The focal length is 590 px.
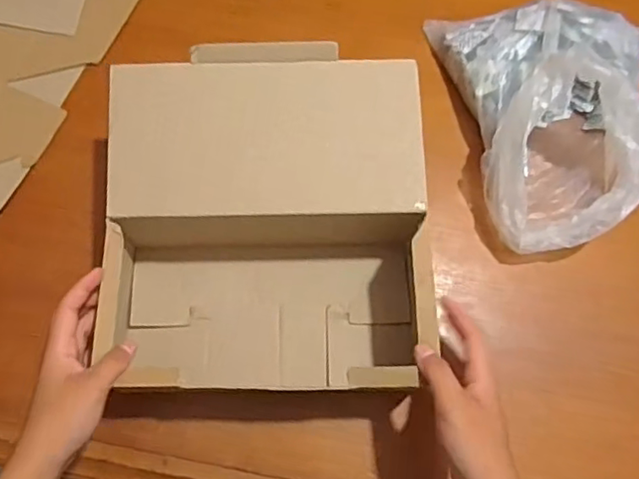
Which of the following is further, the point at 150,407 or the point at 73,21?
the point at 73,21

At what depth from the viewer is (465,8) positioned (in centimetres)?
68.8

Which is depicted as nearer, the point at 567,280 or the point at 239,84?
the point at 239,84

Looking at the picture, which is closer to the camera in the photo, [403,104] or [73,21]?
[403,104]

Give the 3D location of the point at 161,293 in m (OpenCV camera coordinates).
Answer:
(-0.153, 0.052, 0.555)

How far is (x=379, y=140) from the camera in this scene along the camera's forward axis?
50.0 centimetres

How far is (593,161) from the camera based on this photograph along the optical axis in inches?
23.73

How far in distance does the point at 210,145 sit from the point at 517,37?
0.332 metres

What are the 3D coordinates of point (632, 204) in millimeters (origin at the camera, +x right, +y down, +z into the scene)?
(276, -32, 549)

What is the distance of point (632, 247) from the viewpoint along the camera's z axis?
0.600 meters

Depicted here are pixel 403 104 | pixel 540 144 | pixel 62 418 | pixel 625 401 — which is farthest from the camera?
pixel 540 144

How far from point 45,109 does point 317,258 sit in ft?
1.094

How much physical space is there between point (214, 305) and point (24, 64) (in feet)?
1.134

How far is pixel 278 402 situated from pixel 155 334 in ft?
0.431

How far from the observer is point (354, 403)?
1.762ft

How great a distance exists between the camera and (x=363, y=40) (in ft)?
2.156

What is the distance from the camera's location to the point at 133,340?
1.762 ft

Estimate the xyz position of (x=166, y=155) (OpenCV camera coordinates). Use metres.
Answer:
(-0.132, -0.072, 0.494)

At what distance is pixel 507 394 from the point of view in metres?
0.560

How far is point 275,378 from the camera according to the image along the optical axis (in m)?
0.541

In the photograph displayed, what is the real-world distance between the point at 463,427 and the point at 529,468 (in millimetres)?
167

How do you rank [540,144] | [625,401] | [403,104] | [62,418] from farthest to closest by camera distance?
1. [540,144]
2. [625,401]
3. [403,104]
4. [62,418]

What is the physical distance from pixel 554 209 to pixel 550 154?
6.7 centimetres
